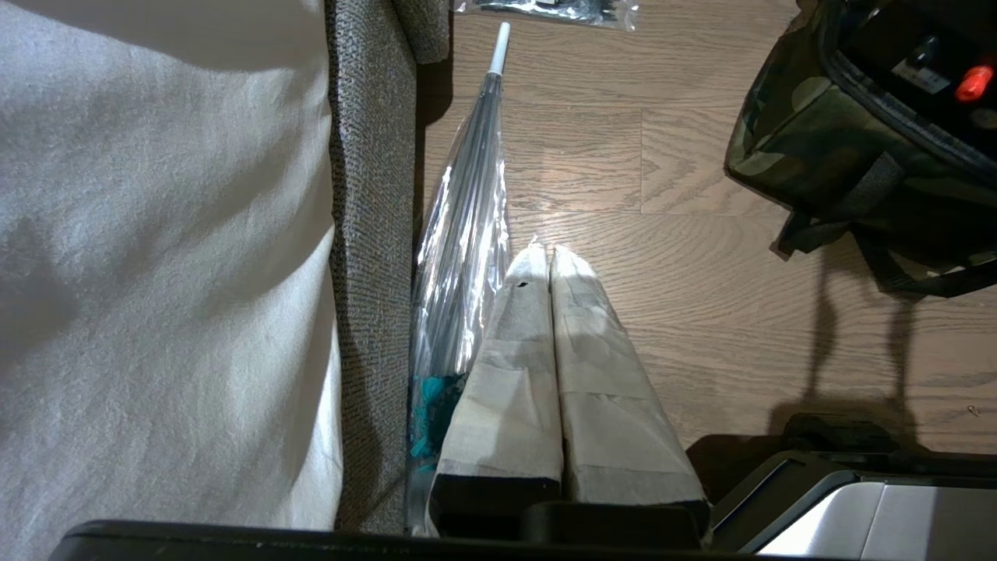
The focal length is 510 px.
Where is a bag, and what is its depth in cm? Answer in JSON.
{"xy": [877, 178], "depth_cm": 48.5}
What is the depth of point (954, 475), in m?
0.342
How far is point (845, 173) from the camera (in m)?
0.506
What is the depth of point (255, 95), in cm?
19.9
